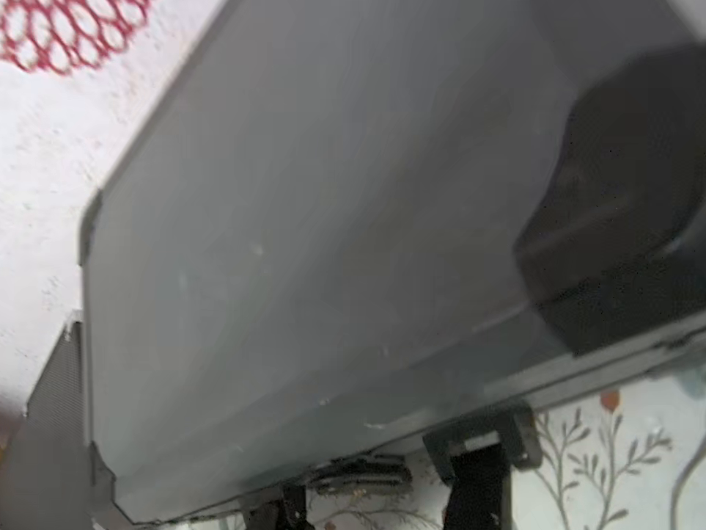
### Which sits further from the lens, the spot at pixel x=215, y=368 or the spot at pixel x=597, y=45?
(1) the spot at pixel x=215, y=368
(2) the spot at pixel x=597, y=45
(1) the spot at pixel x=215, y=368

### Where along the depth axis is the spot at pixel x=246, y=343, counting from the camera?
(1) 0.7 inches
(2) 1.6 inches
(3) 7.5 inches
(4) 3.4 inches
(3) 7.5 inches

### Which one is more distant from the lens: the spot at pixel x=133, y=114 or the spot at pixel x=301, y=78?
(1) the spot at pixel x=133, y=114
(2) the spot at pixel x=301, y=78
(1) the spot at pixel x=133, y=114

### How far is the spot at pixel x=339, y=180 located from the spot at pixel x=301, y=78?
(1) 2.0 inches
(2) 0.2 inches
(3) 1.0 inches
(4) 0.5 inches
(1) 2.0 inches

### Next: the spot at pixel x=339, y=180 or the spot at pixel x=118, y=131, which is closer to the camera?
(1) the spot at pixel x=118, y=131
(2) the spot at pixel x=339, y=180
(2) the spot at pixel x=339, y=180

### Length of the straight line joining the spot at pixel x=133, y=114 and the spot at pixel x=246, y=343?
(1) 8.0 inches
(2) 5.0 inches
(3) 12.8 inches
(3) 12.8 inches

